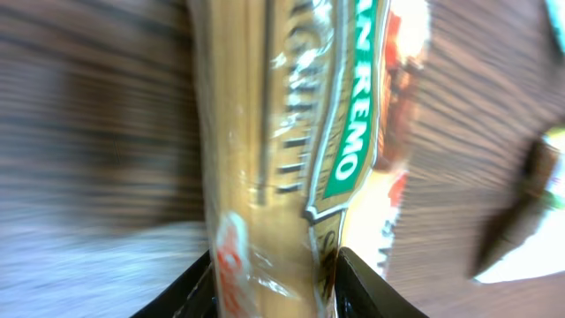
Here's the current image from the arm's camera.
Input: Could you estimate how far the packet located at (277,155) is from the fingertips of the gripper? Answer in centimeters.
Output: 4.0 cm
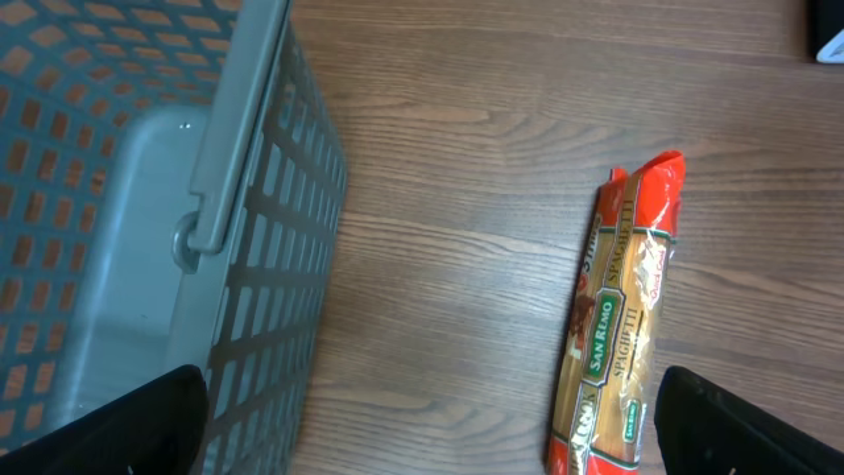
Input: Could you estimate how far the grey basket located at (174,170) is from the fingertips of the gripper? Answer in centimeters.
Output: 44.5 cm
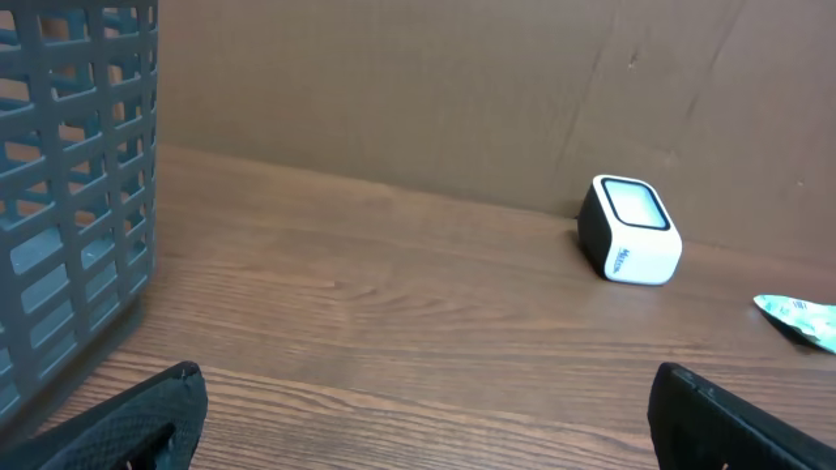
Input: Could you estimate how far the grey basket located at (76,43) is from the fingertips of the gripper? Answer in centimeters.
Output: 20.9 cm
